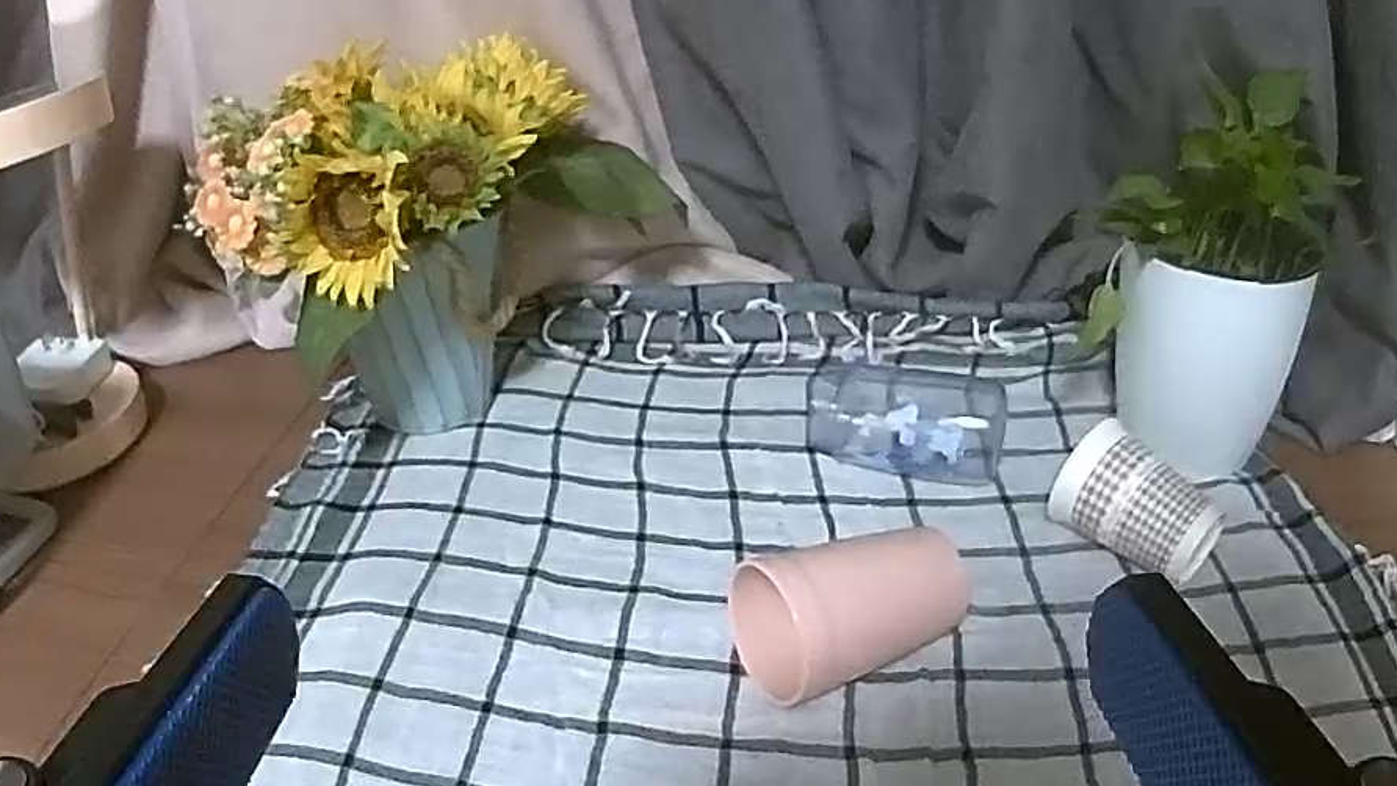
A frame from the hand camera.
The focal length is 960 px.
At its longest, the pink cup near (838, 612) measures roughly 4.7 inches.
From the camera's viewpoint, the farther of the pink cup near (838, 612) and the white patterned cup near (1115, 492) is the white patterned cup.
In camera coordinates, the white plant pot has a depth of 21.2 inches.
